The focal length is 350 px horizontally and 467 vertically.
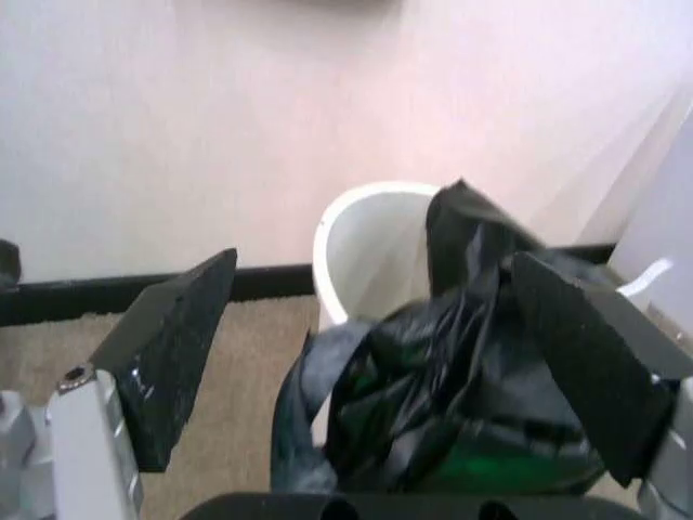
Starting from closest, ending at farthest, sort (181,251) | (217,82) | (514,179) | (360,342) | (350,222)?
(360,342) < (350,222) < (217,82) < (181,251) < (514,179)

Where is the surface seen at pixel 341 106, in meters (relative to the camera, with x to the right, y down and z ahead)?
(-0.006, -0.182, 0.544)

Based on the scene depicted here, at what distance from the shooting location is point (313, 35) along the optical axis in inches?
19.06

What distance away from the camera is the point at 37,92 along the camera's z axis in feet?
1.345

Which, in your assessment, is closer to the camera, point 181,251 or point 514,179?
point 181,251

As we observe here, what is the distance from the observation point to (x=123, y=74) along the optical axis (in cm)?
43.0

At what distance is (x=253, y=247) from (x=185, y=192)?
13.0 cm

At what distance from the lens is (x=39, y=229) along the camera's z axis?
47.9 cm

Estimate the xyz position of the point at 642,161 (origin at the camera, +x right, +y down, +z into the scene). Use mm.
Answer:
(733, -188, 864)

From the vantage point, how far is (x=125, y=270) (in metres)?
0.547

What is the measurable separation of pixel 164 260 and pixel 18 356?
208 mm

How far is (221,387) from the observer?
1.707 ft

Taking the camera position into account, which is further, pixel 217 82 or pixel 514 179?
pixel 514 179

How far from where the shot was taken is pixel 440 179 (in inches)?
26.36

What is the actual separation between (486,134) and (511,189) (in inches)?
5.53

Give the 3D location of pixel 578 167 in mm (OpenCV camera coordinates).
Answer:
(528, -164, 793)

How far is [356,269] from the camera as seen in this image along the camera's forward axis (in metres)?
0.388

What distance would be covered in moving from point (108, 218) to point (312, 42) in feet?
1.139

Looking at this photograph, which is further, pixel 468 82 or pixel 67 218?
pixel 468 82

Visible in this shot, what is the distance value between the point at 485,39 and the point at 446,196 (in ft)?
1.012

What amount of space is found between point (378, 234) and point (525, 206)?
544 mm

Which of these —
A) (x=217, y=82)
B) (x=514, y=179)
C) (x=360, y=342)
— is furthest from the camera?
(x=514, y=179)

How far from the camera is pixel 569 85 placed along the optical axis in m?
0.673
